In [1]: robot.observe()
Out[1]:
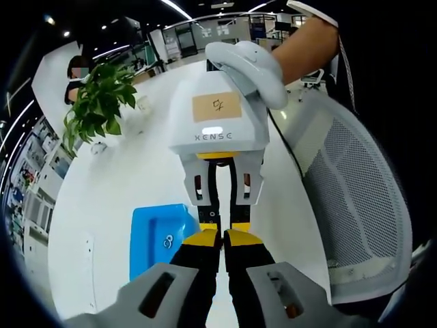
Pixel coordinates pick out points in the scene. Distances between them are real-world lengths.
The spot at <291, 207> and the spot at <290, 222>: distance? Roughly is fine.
~3 cm

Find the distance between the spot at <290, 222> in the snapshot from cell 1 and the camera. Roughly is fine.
The camera is 23 cm from the spot at <290, 222> in the snapshot from cell 1.

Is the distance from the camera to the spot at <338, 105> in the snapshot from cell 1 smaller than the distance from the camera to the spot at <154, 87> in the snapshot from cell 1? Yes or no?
yes

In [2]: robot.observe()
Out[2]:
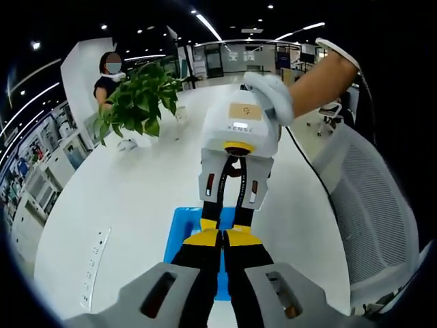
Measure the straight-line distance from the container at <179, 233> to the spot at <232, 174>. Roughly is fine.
Estimated: 16 cm.

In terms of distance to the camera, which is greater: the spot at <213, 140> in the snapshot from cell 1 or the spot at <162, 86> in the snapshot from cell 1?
I think the spot at <162, 86> in the snapshot from cell 1.

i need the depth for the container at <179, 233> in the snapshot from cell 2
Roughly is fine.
Looks like 25 cm.

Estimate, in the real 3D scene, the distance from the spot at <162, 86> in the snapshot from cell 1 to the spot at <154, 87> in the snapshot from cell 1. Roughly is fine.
Around 12 cm.

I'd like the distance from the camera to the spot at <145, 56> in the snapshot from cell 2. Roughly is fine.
Its depth is about 371 cm.

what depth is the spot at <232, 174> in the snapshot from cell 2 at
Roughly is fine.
20 cm from the camera.

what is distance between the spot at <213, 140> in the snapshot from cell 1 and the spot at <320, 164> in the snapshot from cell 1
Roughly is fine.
It comes to 33 cm.

